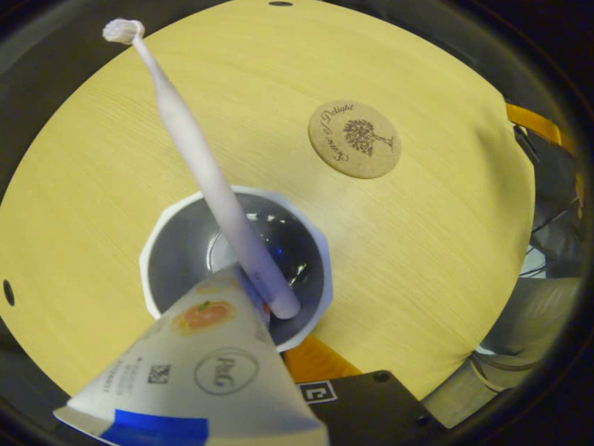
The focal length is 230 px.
From where the picture was taken, the wooden desktop near 420,253 is about 24.7 centimeters away.
The depth at the surface at 351,288 is 23.7 centimeters.
From the lens, the surface at 138,108 is about 23.8 centimeters away.
Between the wooden desktop near 420,253 and the surface at 137,128, the distance is 42.0 centimeters.
The z-distance from the camera to the surface at 212,104 is 24.7 centimeters.
